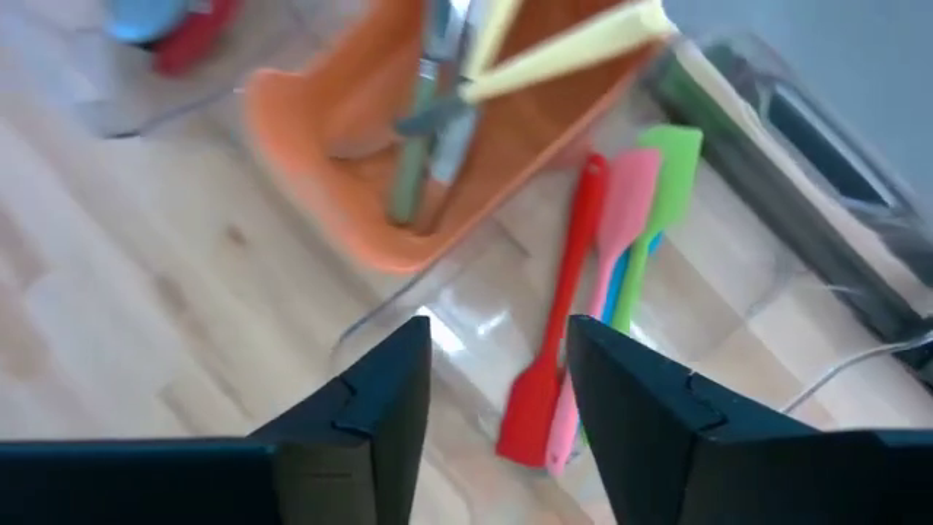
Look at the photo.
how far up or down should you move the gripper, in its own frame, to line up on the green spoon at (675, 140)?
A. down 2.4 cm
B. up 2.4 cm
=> B
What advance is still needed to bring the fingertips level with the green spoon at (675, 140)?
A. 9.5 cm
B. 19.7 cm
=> B
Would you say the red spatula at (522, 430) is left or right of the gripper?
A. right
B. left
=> A
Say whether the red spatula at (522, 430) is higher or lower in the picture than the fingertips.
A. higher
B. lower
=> B
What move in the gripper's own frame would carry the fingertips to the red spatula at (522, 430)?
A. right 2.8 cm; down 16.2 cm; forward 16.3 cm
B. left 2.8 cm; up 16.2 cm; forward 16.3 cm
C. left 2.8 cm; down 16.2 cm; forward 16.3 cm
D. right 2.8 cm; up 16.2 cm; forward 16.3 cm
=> A
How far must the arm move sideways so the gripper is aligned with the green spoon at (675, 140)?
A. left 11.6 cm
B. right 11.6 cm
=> B
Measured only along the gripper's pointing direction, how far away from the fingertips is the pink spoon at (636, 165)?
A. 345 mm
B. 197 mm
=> B
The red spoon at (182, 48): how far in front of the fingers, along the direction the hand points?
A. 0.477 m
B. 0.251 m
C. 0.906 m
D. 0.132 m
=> B
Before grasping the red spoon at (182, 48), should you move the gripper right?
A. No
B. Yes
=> A
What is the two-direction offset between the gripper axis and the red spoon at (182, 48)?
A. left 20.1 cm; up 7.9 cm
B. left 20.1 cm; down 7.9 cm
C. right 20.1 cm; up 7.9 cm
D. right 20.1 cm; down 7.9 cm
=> A
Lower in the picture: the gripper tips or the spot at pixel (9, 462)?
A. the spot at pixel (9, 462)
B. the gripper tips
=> A
